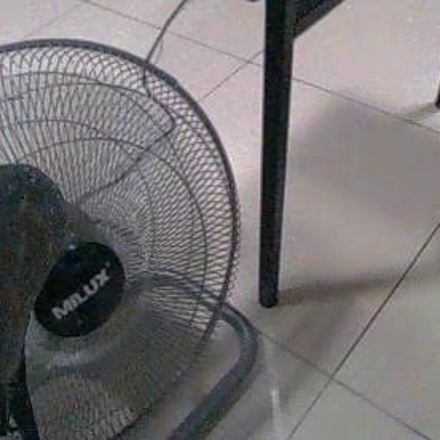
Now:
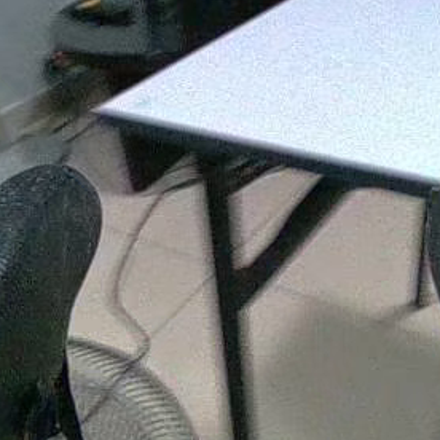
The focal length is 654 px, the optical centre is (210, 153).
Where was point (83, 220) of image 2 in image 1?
on the gripper
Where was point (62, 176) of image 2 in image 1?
on the gripper
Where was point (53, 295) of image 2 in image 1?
on the gripper
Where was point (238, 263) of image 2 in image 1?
out of view
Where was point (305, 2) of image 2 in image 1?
out of view
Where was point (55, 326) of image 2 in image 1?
on the gripper
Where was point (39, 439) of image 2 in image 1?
on the gripper
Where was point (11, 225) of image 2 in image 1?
on the gripper
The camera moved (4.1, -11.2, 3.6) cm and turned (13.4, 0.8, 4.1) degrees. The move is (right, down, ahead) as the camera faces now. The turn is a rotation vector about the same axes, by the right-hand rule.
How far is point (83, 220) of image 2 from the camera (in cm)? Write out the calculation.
Same point in image 1: it moves with the camera, so can't triangulate
Depth: about 9.6 cm
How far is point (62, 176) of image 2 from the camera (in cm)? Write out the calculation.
Same point in image 1: it moves with the camera, so can't triangulate
Depth: about 8.8 cm
